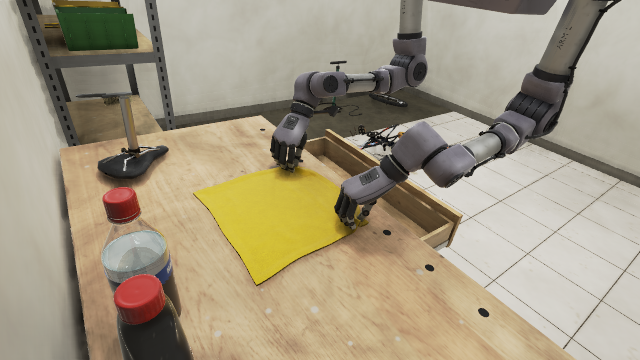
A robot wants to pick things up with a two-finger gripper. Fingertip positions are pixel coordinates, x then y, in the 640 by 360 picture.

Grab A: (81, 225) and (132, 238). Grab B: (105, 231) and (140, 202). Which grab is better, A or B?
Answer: B

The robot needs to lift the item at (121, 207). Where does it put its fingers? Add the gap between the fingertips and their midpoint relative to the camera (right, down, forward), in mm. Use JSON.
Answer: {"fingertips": [[96, 223], [150, 209]], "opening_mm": 57, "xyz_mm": [-232, 43, 390]}

